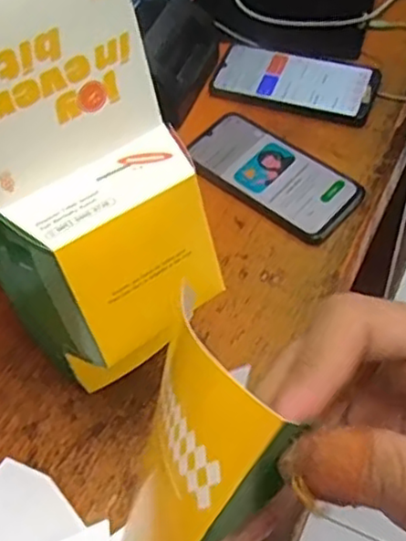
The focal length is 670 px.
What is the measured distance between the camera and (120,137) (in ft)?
1.302

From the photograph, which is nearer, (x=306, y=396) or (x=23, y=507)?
(x=306, y=396)

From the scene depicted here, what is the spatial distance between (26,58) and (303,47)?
1.625 ft

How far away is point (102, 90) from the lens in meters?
0.366

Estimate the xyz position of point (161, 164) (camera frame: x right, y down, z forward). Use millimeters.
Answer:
(-24, -60, 381)

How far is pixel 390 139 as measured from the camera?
0.669m

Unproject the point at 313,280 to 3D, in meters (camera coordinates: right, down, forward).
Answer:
(0.097, 0.009, 0.587)

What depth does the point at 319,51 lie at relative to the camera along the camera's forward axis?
0.752 meters

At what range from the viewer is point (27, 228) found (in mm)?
360

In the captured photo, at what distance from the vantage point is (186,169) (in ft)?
1.231

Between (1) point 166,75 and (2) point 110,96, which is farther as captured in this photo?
(1) point 166,75

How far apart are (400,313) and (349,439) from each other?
0.136ft

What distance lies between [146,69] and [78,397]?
27.8cm

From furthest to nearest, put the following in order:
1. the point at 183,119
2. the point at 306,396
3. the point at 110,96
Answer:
the point at 183,119
the point at 110,96
the point at 306,396

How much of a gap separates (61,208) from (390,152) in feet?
1.321

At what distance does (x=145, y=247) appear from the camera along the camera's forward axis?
1.239 feet

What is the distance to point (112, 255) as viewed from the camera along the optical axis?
1.200 ft

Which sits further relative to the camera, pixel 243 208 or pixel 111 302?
pixel 243 208

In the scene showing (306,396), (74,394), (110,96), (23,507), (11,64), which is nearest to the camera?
(306,396)

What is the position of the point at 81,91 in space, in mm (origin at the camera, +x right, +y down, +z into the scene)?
(-64, -95, 360)

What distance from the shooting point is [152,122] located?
1.318ft

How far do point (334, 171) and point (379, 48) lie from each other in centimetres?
20.1

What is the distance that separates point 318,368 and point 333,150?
0.519 metres
